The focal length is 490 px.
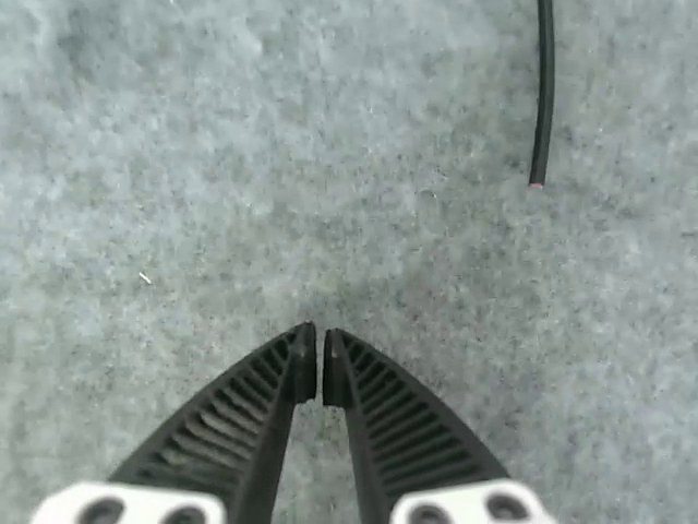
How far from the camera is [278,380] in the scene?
0.11 m

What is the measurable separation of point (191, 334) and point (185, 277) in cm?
1.6

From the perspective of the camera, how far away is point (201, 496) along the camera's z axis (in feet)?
0.24

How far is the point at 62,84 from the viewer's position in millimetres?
140

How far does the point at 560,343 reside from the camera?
0.15 metres

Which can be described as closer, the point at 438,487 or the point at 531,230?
the point at 438,487

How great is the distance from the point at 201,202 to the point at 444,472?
0.322 feet

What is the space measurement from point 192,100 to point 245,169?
1.00 inches

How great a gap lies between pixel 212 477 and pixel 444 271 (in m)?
0.09

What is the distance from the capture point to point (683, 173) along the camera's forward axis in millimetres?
157

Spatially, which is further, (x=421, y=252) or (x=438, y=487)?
(x=421, y=252)

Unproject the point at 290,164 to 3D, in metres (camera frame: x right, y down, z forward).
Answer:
(-0.020, -0.029, 0.144)

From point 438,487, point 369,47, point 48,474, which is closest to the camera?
point 438,487

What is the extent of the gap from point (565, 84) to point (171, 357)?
14.4 cm

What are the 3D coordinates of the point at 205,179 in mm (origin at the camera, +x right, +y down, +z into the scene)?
(-44, -24, 141)

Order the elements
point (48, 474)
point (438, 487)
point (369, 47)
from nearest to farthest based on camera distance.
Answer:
point (438, 487)
point (48, 474)
point (369, 47)

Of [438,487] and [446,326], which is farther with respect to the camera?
[446,326]

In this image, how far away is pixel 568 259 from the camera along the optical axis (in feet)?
0.49

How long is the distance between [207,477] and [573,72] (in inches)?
6.03

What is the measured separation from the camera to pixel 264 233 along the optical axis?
0.463 feet

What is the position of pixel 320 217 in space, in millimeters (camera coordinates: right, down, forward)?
(-12, -13, 143)

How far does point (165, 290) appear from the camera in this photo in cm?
13.7

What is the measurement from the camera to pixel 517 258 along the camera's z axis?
14.8 cm
